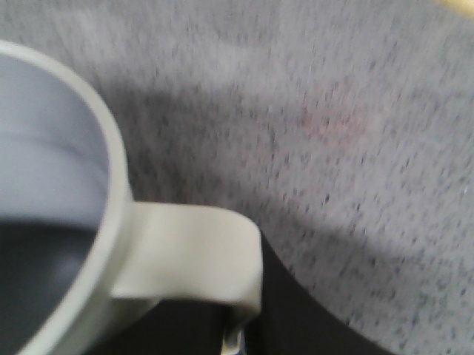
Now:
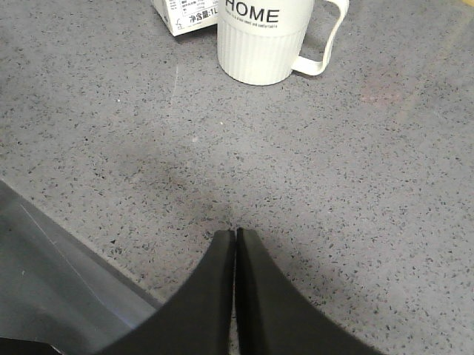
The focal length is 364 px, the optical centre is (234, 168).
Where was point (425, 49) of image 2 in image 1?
[410, 167]
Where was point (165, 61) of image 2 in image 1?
out of view
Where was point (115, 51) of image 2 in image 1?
out of view
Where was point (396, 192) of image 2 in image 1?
out of view
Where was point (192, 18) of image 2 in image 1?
out of view
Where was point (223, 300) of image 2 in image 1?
on the gripper
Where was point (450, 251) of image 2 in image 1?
out of view
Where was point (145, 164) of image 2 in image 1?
out of view
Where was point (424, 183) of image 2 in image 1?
out of view
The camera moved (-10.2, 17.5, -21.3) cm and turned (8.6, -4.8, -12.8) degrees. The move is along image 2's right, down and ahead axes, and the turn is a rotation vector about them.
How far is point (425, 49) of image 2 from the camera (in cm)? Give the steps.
Same point in image 1: (410, 167)
Lens distortion: small
Corrected for the turn = (410, 167) rotated by (-8.6, 4.8, 12.8) degrees = (442, 268)
Disparity in y = 268 - 49 = 219 px
Pixels from centre = 268 - 168 = 100 px
Depth = (focal length * move down - pixels from centre * move ahead) / disparity = (364 * 17.5 - 100 * (-21.3)) / 219 = (6370 - (-2130)) / 219 = 8500 / 219 = 38.8 cm
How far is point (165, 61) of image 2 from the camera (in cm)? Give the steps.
Same point in image 1: out of view, so can't triangulate
Depth by eye ≈ 34.9 cm
